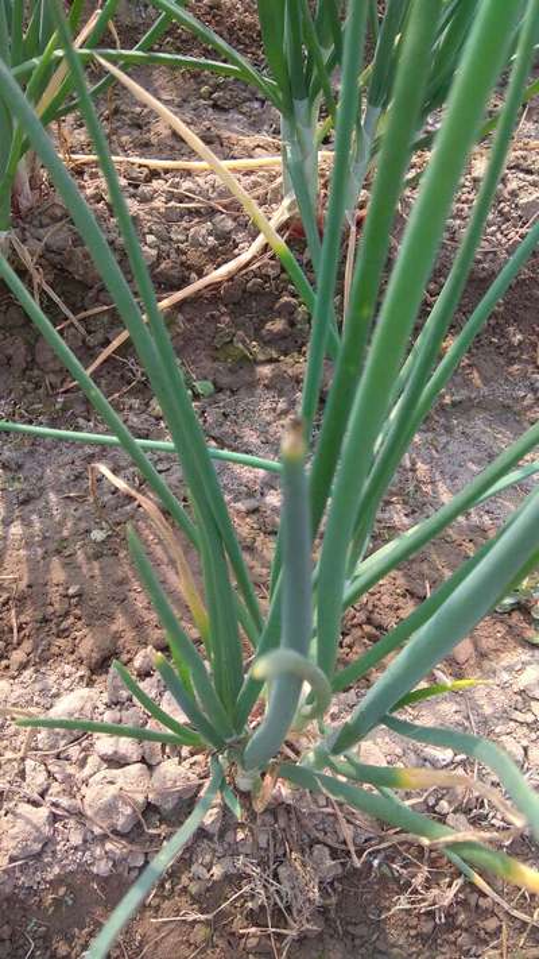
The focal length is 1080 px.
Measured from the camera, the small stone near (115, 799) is 548 mm away.
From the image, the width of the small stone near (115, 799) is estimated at 31 mm.
